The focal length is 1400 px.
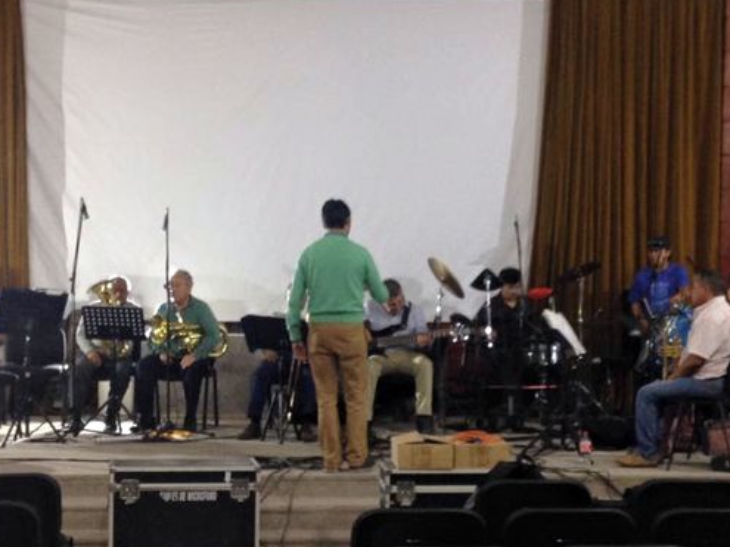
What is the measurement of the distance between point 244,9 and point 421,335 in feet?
11.0

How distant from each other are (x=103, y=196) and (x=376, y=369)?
3.01 metres

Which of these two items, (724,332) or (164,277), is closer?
(724,332)

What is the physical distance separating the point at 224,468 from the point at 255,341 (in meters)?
2.89

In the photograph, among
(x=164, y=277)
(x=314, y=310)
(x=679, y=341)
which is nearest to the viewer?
(x=314, y=310)

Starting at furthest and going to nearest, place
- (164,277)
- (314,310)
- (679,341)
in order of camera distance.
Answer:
1. (164,277)
2. (679,341)
3. (314,310)

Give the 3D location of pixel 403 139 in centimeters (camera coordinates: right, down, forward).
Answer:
(32, -112, 1170)

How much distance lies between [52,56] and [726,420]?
6338mm

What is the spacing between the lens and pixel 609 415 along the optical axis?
34.5 ft

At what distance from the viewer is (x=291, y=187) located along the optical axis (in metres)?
11.6

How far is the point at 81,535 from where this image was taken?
25.3ft

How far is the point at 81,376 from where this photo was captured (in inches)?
421

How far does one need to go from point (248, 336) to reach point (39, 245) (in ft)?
8.79

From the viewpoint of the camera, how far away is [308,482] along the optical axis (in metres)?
8.13

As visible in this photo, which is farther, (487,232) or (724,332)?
(487,232)

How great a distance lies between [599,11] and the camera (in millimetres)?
11729

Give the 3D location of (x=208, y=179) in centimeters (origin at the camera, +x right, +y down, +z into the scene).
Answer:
(-131, -79, 1166)

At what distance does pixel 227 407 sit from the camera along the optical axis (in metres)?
11.4

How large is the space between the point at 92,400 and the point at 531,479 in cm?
636

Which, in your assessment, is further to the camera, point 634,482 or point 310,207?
point 310,207

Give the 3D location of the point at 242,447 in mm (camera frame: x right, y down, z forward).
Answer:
(-839, 1193, 9541)

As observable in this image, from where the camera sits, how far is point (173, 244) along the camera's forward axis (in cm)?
1159

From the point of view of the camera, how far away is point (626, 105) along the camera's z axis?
463 inches
